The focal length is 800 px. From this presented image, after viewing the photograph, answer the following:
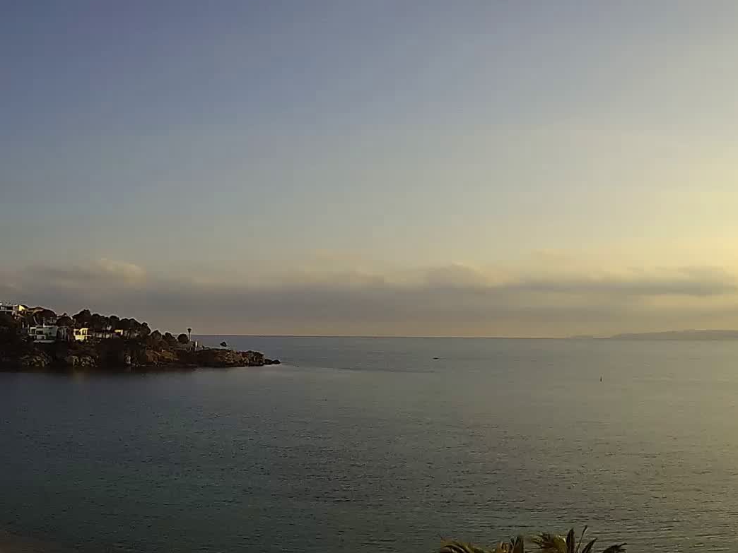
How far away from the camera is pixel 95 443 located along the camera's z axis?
2680 inches

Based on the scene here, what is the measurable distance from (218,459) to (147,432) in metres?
17.4

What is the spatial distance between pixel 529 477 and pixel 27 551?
31694 mm

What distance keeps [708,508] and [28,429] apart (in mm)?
60700

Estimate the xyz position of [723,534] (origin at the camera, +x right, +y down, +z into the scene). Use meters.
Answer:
(17.92, 13.13, 40.14)

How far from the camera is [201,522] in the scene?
4110 cm

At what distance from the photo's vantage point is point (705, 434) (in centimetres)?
7742

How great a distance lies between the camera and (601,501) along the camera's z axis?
154ft

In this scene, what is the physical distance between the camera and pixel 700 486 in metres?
52.1

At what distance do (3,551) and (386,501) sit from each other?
20394 mm

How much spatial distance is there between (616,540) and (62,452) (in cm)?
4446

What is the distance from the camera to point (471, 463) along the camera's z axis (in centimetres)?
5846

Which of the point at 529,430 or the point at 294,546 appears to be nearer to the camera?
the point at 294,546

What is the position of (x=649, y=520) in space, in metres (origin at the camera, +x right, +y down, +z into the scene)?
(15.01, 13.16, 42.51)

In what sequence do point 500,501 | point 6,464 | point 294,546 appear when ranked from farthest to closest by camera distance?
point 6,464 → point 500,501 → point 294,546

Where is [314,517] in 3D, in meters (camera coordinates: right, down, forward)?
(-2.94, 12.94, 42.25)

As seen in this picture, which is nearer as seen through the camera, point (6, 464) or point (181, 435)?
point (6, 464)

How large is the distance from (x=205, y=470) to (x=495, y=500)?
21.4m

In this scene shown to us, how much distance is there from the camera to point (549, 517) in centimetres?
4231

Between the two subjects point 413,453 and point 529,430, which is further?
point 529,430

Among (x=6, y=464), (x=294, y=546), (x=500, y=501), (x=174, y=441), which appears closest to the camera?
(x=294, y=546)

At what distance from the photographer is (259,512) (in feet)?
142

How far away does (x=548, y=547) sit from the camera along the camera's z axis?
67.5 feet
